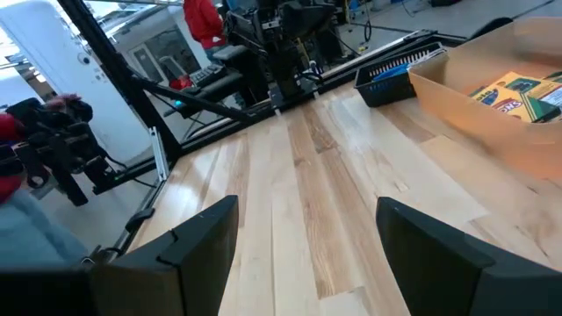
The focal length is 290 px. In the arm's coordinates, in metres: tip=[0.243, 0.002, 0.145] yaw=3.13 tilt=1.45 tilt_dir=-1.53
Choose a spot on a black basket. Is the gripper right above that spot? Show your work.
Black basket: pixel (389, 90)
Going straight down, the gripper lands: below the image
Error right in the image ~ 0.138 m
Error up in the image ~ 0.403 m
Image right, in the arm's axes = (cos(yaw), sin(yaw)) = (cos(3.13), sin(3.13)) = (-1.000, 0.012)
Image up, in the arm's axes = (-sin(yaw), cos(yaw)) = (-0.012, -1.000)
Move = error right * image right + error up * image up = 0.138 * (-1.000, 0.012) + 0.403 * (-0.012, -1.000) = (-0.143, -0.401) m
New position = tip + move = (0.243, 0.002) + (-0.143, -0.401) = (0.100, -0.399) m
Distance to move = sqrt((-0.143)**2 + (-0.401)**2) = 0.426 m
Lined up (within 0.02 m)? 0.426 >= 0.02, so no
